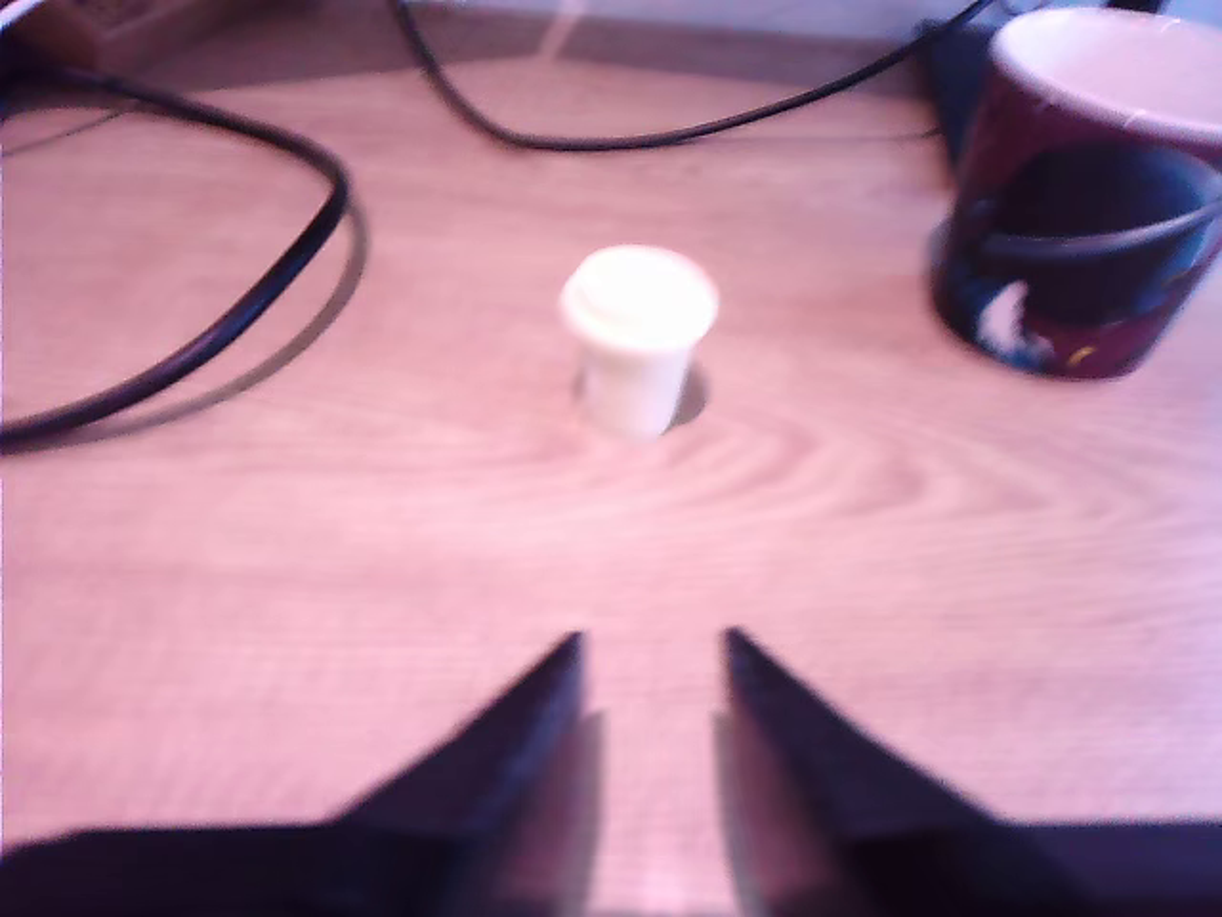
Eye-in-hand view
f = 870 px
The longest side of the coffee capsule is approximately 49 mm.
The breadth of the coffee capsule is about 32 mm.
In camera coordinates, the coffee cup has a depth of 222 mm.
